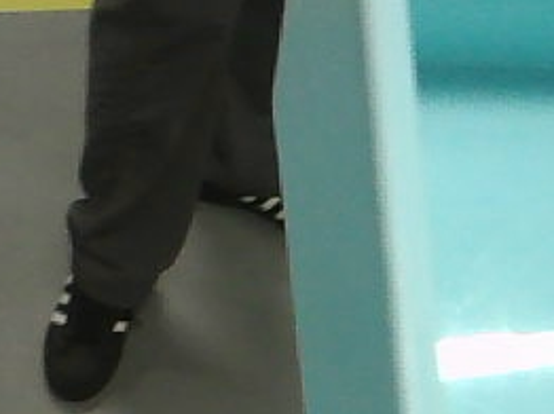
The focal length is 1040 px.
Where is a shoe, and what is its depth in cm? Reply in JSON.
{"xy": [85, 339], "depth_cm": 138.7}
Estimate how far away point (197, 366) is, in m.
1.468
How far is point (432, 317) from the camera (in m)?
0.116
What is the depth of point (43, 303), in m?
1.435
